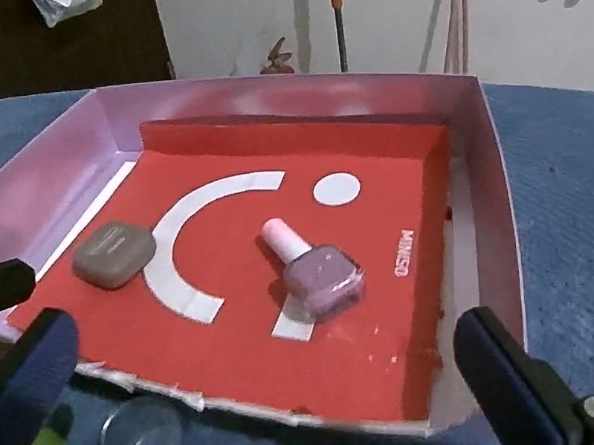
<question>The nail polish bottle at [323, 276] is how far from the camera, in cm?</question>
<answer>22.9 cm</answer>
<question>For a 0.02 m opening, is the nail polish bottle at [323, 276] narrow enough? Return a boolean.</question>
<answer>False</answer>
